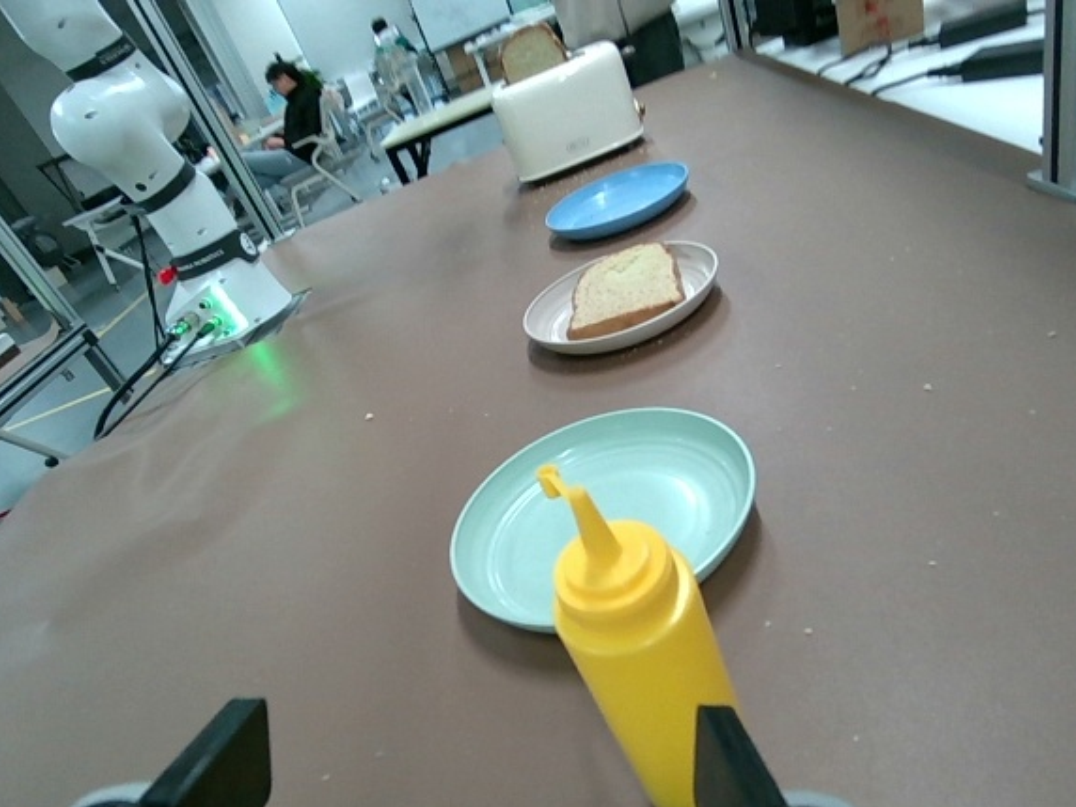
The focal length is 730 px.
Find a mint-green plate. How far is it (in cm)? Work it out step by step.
Pixel: (672, 469)
Edge pixels: (452, 566), (750, 461)
Size in the image = √((750 − 452)² + (566 − 461)²) = 316 px
Physical size ≈ 19.7 cm
Depth = focal length × physical size ÷ size in the image = 730 × 19.7 ÷ 316 = 45.5 cm
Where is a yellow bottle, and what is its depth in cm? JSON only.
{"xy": [631, 616], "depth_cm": 21.3}
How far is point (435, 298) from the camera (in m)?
0.98
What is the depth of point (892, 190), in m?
0.73
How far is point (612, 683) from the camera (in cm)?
23.0
